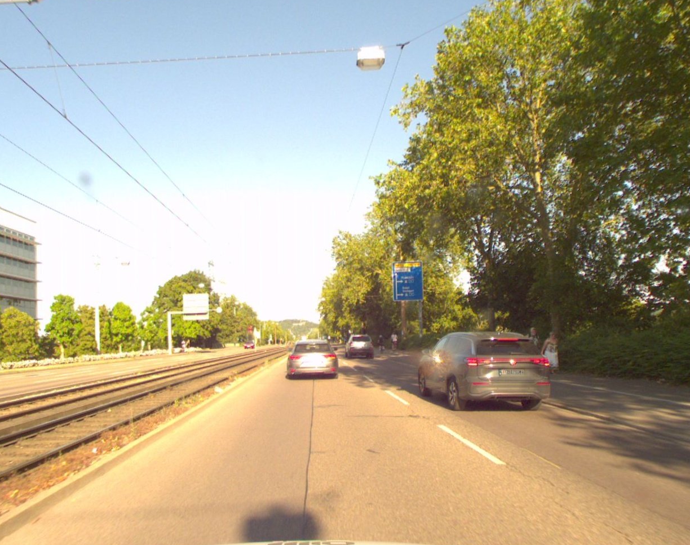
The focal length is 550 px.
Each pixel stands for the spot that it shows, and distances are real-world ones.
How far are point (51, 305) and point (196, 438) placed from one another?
5118 centimetres

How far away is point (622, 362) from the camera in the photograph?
16934 mm

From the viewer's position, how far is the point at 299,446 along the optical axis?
24.3ft

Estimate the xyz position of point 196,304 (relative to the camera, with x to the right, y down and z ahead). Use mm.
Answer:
(-21009, 4415, 75006)

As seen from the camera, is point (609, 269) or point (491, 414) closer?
point (491, 414)

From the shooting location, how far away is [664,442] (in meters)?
8.01

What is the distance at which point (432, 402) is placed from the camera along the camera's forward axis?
489 inches

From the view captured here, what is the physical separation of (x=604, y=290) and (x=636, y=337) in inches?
176

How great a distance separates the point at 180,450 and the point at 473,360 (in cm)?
593

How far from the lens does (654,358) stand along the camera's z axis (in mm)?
15674

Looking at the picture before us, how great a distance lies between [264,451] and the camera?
7.07m

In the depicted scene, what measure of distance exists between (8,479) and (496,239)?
3177 cm

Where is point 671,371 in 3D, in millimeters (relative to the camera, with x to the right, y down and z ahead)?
(8619, 2662, 15084)

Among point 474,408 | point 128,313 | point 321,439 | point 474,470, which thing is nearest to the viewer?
point 474,470

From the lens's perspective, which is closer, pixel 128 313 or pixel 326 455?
pixel 326 455

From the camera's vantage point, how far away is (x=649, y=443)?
25.8 ft

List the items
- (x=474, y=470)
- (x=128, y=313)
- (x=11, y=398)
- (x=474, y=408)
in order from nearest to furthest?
(x=474, y=470) < (x=474, y=408) < (x=11, y=398) < (x=128, y=313)

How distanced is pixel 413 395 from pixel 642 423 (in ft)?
18.8

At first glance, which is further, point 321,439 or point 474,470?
point 321,439

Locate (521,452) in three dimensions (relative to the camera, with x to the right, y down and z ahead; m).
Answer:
(2.28, 2.33, 7.14)

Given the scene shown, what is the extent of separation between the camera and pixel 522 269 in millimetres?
30745

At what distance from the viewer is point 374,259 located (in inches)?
2296

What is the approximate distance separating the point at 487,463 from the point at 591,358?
13.7 meters
